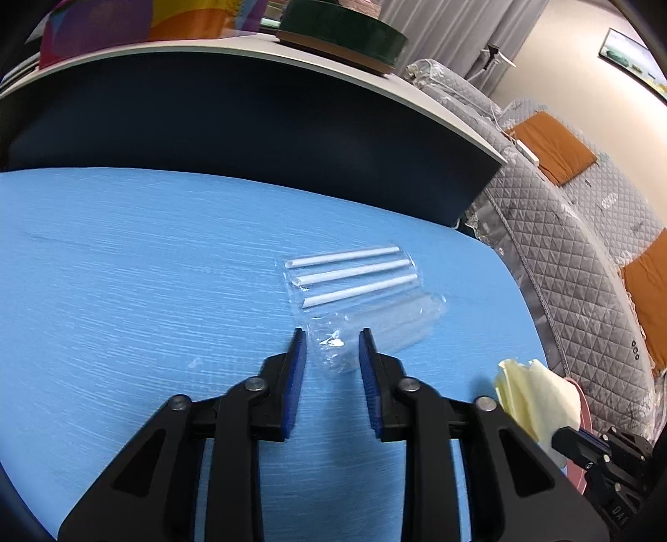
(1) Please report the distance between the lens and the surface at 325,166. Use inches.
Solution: 7.6 in
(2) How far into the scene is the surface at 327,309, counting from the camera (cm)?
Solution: 14.4 cm
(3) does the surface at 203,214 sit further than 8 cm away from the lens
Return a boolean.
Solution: true
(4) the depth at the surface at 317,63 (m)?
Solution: 0.132 m
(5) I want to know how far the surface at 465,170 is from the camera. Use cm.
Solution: 20.6 cm
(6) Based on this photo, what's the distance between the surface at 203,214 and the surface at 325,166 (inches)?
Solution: 4.0 in
